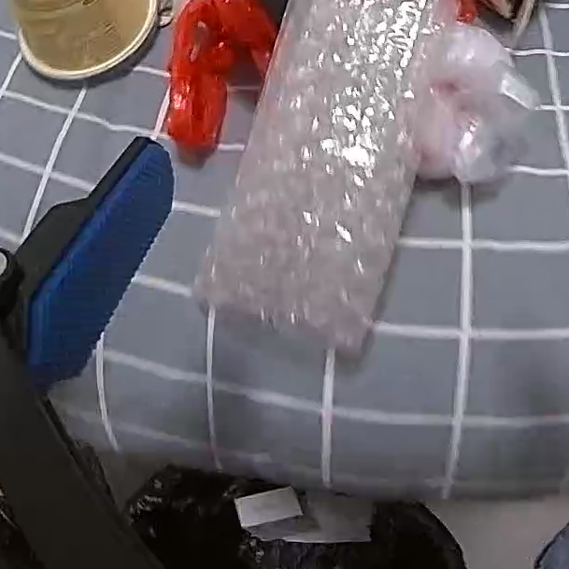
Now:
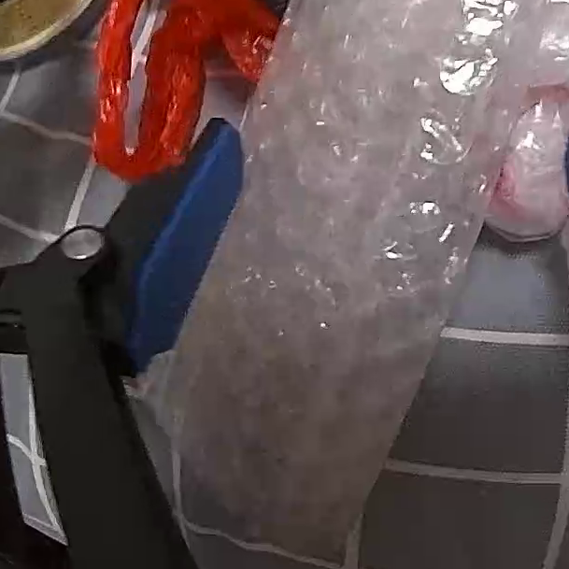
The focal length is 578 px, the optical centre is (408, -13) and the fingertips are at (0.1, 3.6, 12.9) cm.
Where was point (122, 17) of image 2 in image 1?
[186, 43]
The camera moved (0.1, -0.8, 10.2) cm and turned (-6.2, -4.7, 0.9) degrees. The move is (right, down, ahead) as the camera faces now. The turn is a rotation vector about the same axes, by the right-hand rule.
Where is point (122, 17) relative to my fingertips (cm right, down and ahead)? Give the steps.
In image 1: (186, 43)
Lens distortion: large, but it has little effect on this depth
Corrected for the turn = (186, 43) rotated by (6.2, 4.7, -0.9) degrees = (240, -17)
Parallax in x = 240 - 122 = 118 px
Pixels from centre = 240 - 408 = -168 px
Depth = (focal length * move right - pixels from centre * move ahead) / parallax = (578 * 0.1 - (-168) * 10.2) / 118 = (57.8 - (-1713.6)) / 118 = 1771.4 / 118 = 15.0 cm
Right of the camera ~ -8.1 cm
Down from the camera ~ 0.8 cm
Offset = (right, down, depth) - fingertips = (-8.1, 0.8, 15.0) - (0.1, 3.6, 12.9) = (-8.2, -2.8, 2.1) cm
Would closing now pinch that exact spot? no
